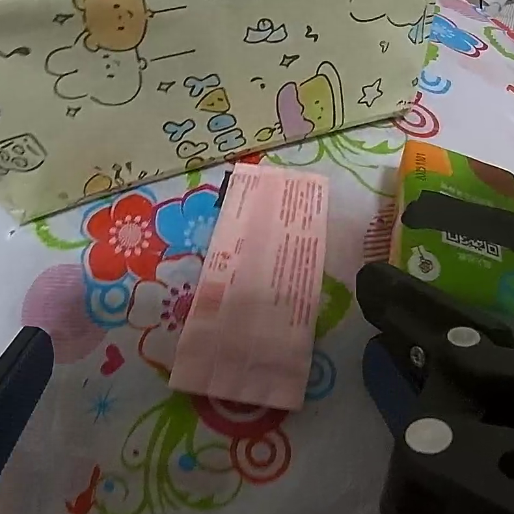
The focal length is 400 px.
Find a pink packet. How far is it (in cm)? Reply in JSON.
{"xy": [245, 344], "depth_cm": 11.1}
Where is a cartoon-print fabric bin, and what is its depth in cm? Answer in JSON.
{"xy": [144, 41], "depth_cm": 11.1}
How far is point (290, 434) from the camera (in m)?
0.10
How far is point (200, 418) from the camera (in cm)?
10.7
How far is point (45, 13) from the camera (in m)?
0.09
